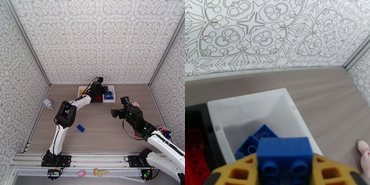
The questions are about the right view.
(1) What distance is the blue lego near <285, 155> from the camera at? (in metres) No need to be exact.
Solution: around 0.07 m
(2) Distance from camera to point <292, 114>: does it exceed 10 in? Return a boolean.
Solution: false
